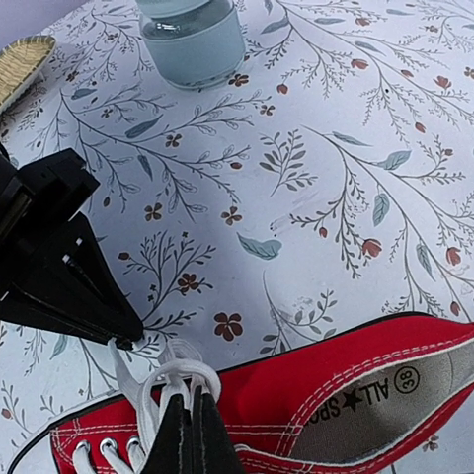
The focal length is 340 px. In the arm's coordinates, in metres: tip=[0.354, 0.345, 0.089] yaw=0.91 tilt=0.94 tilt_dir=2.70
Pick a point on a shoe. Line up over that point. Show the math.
Shoe: at (343, 404)
Going straight down, the gripper lands at: (236, 399)
Offset right in the picture ≈ 0.053 m
Offset up in the picture ≈ -0.008 m
Picture right, in the arm's axes = (cos(yaw), sin(yaw)) = (cos(0.91), sin(0.91)) = (0.614, 0.790)
Picture up, in the arm's axes = (-sin(yaw), cos(yaw)) = (-0.790, 0.614)
Move = offset right × picture right + offset up × picture up = 0.053 × (0.614, 0.790) + (-0.008) × (-0.790, 0.614) = (0.039, 0.037) m
Goal = tip + move = (0.354, 0.345) + (0.039, 0.037) = (0.393, 0.382) m
Distance to move = √(0.039² + 0.037²) = 0.054 m
Already lined up (within 0.02 m)? 0.054 ≥ 0.02, so no
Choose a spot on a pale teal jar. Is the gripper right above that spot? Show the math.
Pale teal jar: at (192, 37)
Going straight down, the gripper lands at: (236, 399)
Offset right in the picture ≈ -0.001 m
Offset up in the picture ≈ 0.230 m
Picture right, in the arm's axes = (cos(yaw), sin(yaw)) = (cos(0.91), sin(0.91)) = (0.614, 0.790)
Picture up, in the arm's axes = (-sin(yaw), cos(yaw)) = (-0.790, 0.614)
Move = offset right × picture right + offset up × picture up = -0.001 × (0.614, 0.790) + 0.230 × (-0.790, 0.614) = (-0.182, 0.140) m
Goal = tip + move = (0.354, 0.345) + (-0.182, 0.140) = (0.172, 0.485) m
Distance to move = √((-0.182)² + 0.140²) = 0.230 m
Lined up (within 0.02 m)? 0.230 ≥ 0.02, so no
